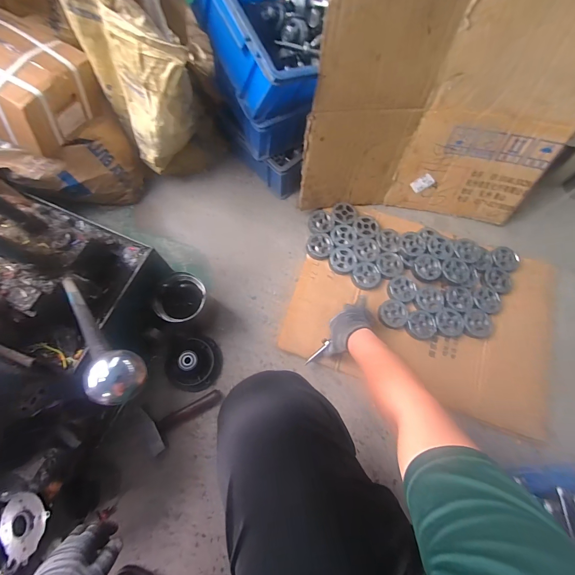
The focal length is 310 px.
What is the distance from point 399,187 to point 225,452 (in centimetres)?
87.7

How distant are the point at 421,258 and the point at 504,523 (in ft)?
2.402

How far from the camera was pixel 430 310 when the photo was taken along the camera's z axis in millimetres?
866

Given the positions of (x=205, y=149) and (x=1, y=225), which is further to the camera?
(x=205, y=149)

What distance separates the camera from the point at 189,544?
70.3 cm

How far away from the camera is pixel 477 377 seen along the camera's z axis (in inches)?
33.08

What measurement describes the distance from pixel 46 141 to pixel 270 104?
52.6 centimetres

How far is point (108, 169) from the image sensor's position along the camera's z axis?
84.9 cm

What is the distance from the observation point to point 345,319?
2.422 ft

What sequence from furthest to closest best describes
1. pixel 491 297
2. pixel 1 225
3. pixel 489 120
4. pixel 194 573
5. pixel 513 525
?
pixel 491 297 > pixel 489 120 > pixel 194 573 > pixel 1 225 > pixel 513 525

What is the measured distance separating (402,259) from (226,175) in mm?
620

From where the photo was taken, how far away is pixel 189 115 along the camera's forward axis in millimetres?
721

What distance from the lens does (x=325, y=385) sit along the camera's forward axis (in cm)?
82.3

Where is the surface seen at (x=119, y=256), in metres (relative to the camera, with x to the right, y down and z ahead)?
(-0.350, -0.065, 0.637)

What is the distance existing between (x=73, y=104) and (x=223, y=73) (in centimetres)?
37.0

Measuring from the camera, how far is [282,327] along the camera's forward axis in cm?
84.3

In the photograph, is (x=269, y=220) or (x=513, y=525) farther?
(x=269, y=220)

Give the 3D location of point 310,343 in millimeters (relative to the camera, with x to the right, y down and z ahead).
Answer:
(63, 153, 833)

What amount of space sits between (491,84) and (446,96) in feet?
0.314

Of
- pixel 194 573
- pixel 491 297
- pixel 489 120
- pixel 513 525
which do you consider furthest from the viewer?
pixel 491 297

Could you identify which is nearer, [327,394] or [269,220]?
[327,394]

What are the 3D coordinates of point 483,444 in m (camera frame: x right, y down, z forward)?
(0.512, 0.409, 0.799)

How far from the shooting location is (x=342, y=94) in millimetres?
688
